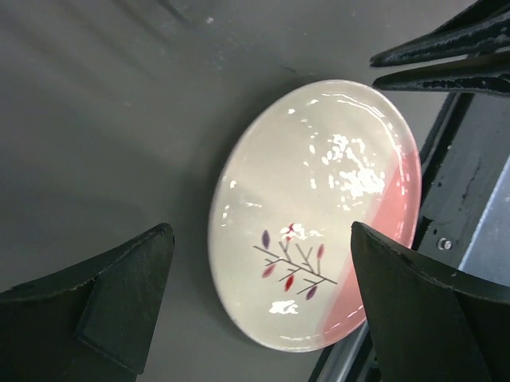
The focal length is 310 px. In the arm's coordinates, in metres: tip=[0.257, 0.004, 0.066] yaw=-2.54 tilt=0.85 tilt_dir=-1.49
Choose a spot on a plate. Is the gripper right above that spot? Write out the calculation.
Plate: at (328, 159)
Going straight down, the gripper lands at: (221, 210)
Error right in the picture ≈ 0.087 m
Error up in the picture ≈ 0.028 m
Picture right, in the arm's axes = (cos(yaw), sin(yaw)) = (cos(-2.54), sin(-2.54)) = (-0.824, -0.566)
Picture up, in the arm's axes = (-sin(yaw), cos(yaw)) = (0.566, -0.824)
Move = error right × picture right + error up × picture up = 0.087 × (-0.824, -0.566) + 0.028 × (0.566, -0.824) = (-0.056, -0.072) m
Target = tip + move = (0.257, 0.004) + (-0.056, -0.072) = (0.201, -0.068) m
Distance to move = √((-0.056)² + (-0.072)²) = 0.091 m
Lined up (within 0.02 m)? 0.091 ≥ 0.02, so no
